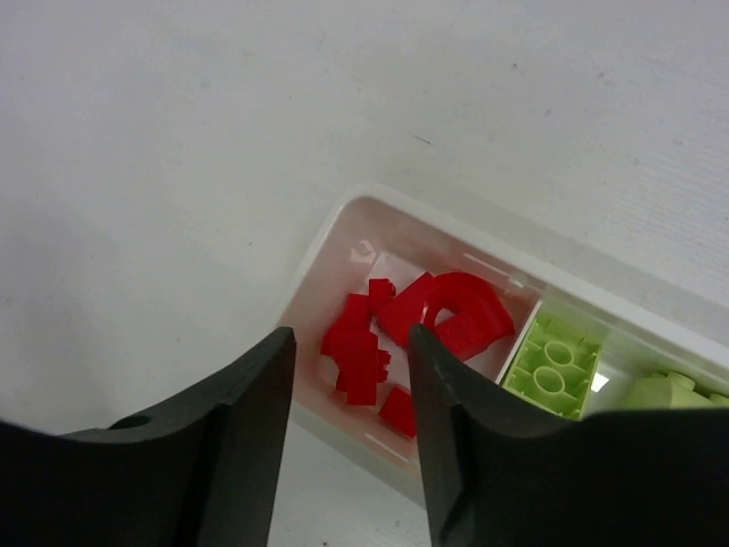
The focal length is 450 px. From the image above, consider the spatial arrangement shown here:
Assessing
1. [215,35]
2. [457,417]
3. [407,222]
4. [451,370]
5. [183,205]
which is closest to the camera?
[457,417]

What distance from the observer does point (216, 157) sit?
276 mm

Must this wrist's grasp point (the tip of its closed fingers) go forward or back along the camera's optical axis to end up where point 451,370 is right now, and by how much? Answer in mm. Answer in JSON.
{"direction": "back", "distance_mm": 49}

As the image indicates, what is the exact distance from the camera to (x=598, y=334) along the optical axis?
183 millimetres

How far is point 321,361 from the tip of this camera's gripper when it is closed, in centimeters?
8.1

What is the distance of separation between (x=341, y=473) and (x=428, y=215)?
136 millimetres

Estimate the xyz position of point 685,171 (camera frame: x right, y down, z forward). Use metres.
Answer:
(0.156, -0.051, 0.217)

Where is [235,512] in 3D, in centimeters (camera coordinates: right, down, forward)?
(-2.4, 4.2, 8.0)

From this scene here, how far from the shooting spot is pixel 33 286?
0.29 metres

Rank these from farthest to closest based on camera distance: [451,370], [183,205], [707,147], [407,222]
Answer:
[183,205] > [707,147] > [407,222] > [451,370]

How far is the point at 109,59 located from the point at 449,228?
0.29 meters

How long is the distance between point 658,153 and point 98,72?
0.35 meters

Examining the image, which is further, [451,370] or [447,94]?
[447,94]

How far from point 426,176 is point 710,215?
137 mm

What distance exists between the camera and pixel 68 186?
297mm

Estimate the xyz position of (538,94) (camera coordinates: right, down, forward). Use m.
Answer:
(0.093, -0.099, 0.241)

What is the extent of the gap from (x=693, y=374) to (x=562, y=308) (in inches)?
2.05

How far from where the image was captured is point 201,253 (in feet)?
0.87

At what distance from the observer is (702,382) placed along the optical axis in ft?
0.55

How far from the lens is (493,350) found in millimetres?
211

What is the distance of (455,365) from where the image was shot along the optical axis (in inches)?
4.14

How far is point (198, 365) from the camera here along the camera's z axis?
25.2cm

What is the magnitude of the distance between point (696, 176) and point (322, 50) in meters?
0.22

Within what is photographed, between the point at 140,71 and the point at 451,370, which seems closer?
the point at 451,370

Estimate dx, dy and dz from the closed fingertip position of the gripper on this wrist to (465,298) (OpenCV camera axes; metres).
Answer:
(0.050, -0.010, 0.054)

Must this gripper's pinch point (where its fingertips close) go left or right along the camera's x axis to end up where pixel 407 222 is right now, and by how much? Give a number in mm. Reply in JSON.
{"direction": "right", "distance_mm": 22}
